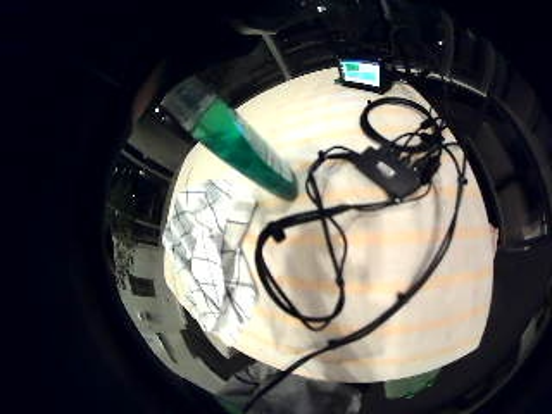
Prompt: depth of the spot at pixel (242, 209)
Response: 0.245 metres

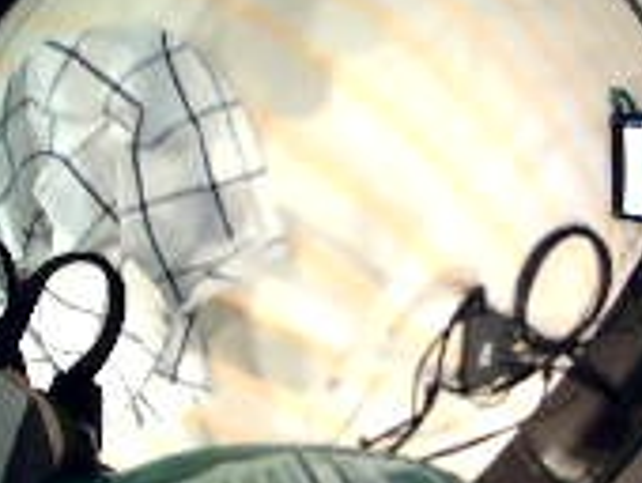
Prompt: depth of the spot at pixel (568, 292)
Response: 0.270 metres

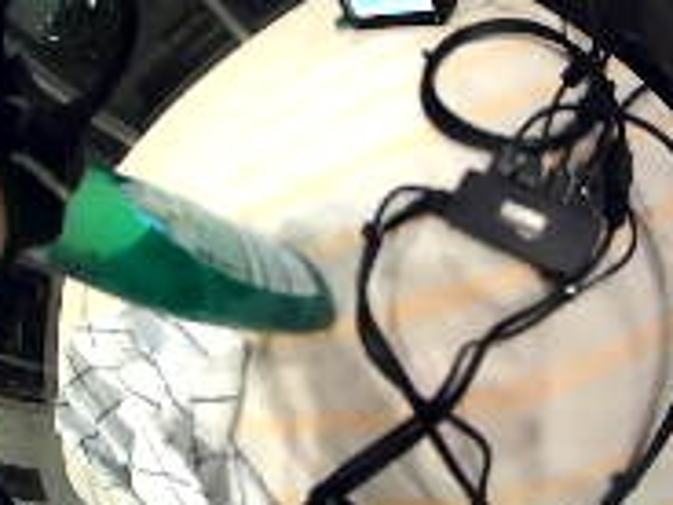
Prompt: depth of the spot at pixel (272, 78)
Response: 0.337 metres

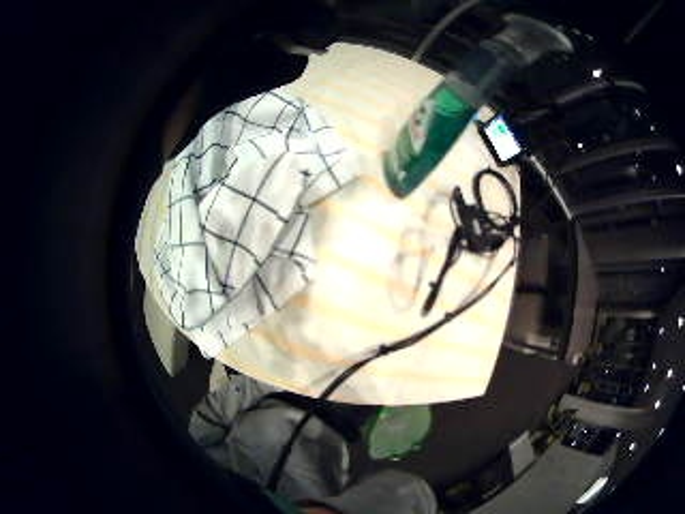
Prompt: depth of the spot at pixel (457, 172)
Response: 0.316 metres

